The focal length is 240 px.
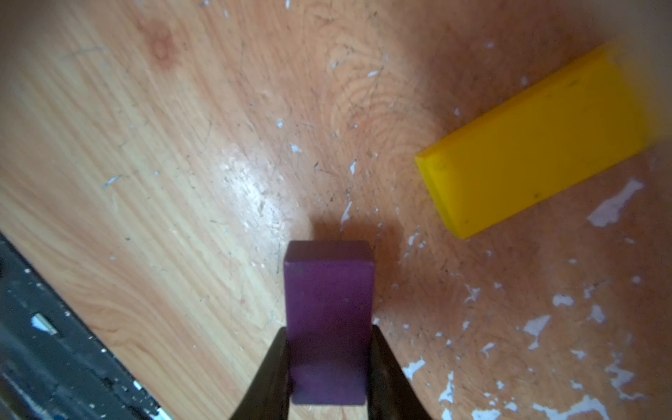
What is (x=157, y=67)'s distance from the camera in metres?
0.088

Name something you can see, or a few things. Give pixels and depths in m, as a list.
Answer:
- purple block (329, 309): 0.079 m
- table (181, 164): 0.096 m
- long yellow block (534, 141): 0.073 m

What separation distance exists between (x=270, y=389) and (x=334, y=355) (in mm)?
25

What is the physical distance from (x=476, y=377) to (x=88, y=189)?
19.4 centimetres

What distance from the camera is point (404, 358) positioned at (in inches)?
4.43

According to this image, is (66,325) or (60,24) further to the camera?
(66,325)

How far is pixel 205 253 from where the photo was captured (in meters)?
0.106

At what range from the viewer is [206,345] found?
11.9 cm

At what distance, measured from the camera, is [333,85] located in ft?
0.280

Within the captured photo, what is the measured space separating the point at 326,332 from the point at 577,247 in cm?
10.4

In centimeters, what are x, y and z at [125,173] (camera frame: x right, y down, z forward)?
(-8.6, -1.3, 9.9)

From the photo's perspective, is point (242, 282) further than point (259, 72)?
Yes

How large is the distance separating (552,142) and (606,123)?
0.049ft

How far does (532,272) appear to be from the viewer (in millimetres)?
98

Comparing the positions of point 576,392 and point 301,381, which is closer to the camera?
point 301,381

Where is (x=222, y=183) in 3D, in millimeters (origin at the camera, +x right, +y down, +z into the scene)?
(-44, -8, 97)

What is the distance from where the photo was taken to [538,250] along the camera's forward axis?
0.312ft

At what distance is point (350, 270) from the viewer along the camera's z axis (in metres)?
0.075
